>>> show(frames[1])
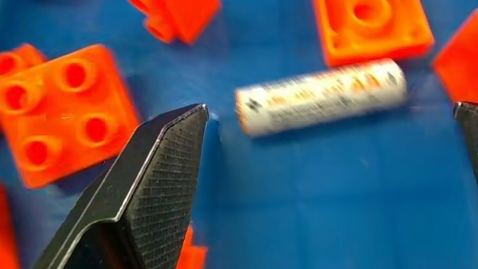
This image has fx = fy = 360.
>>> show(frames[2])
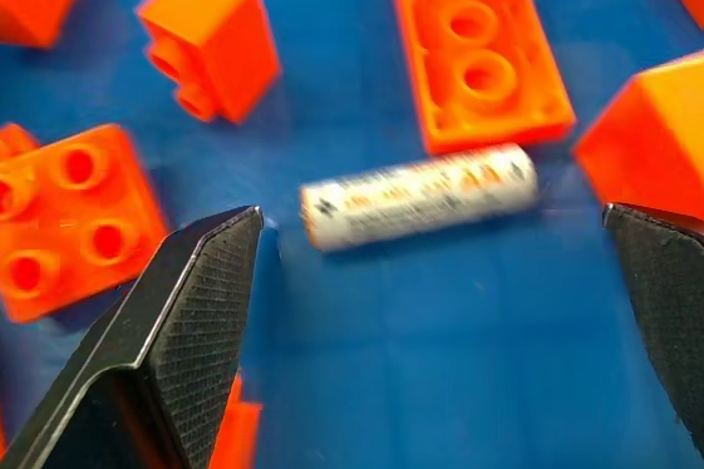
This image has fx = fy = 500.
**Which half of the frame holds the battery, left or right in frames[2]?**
Right.

